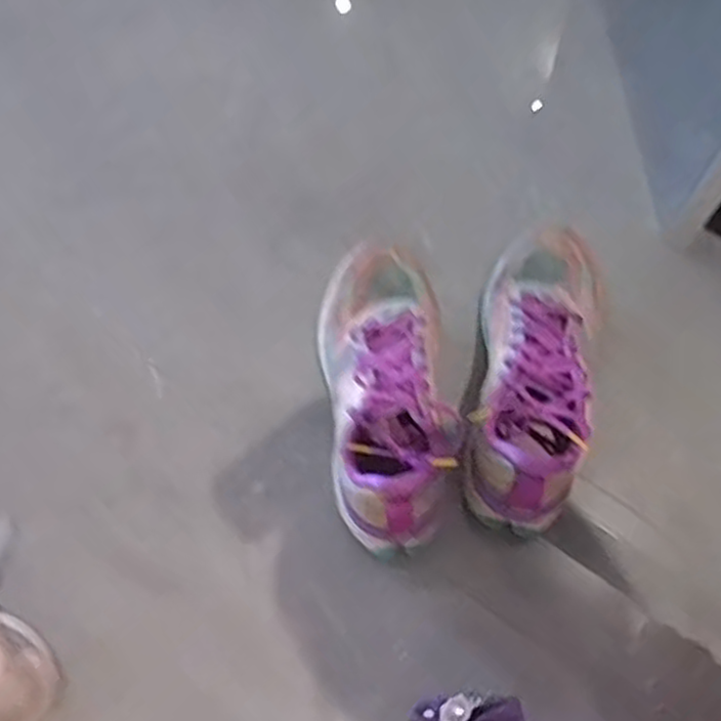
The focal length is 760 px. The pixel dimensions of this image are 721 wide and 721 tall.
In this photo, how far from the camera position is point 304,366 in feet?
2.32

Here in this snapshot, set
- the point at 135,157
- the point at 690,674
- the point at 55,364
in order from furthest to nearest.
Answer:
1. the point at 135,157
2. the point at 55,364
3. the point at 690,674

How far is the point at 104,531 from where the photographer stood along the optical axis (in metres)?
0.65

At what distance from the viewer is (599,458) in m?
0.65

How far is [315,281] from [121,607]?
1.115ft

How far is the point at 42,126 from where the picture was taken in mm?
791

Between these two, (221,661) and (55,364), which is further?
(55,364)

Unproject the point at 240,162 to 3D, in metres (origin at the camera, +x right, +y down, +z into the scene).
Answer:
(-0.125, -0.206, 0.788)

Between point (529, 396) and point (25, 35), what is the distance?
685 millimetres

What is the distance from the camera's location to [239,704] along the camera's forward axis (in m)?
0.60

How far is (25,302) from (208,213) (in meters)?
0.20

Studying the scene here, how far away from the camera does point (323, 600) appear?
624 millimetres

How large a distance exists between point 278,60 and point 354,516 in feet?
1.68

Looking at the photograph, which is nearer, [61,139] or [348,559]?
[348,559]

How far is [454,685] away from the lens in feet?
1.97

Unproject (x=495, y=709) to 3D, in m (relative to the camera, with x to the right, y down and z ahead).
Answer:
(0.083, 0.214, 0.464)

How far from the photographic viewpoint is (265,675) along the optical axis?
60.7 centimetres

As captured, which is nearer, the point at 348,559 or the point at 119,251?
the point at 348,559

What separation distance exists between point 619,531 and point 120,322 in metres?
0.48

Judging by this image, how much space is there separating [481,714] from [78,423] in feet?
1.40

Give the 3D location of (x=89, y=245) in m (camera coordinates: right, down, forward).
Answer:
(-0.265, -0.113, 0.742)

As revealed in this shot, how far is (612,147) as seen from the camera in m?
0.78

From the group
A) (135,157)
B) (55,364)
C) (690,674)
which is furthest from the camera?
(135,157)
